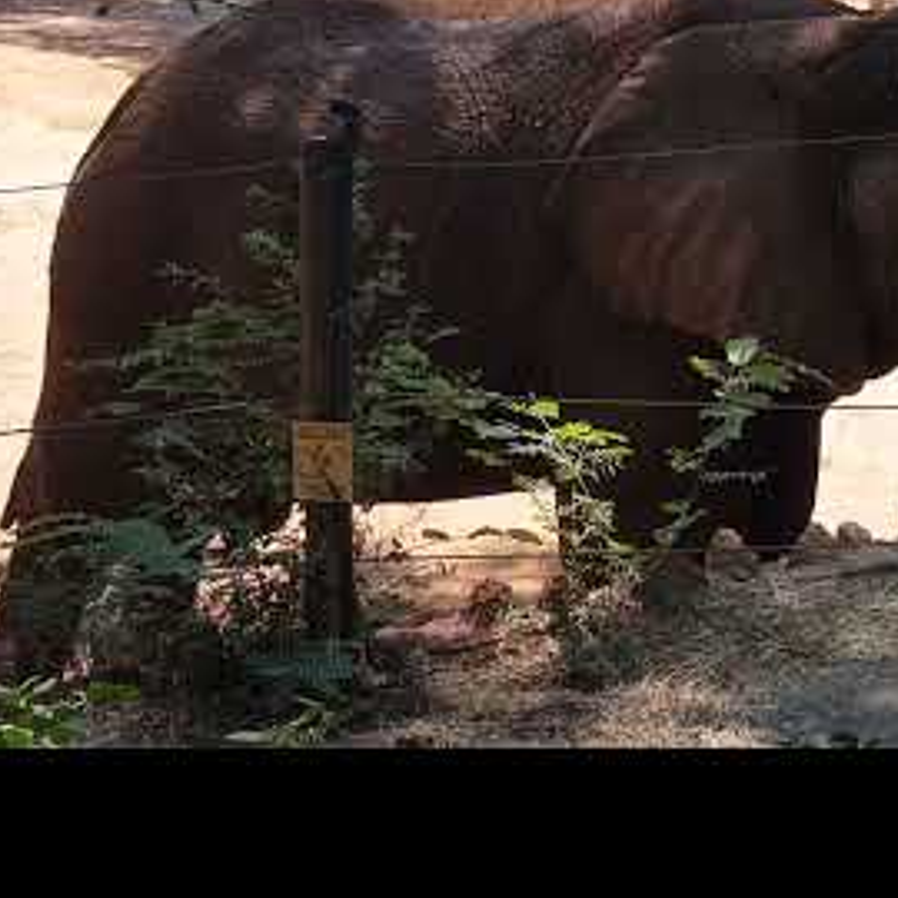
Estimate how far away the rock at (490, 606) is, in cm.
621.5
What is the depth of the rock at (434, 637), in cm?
587.1
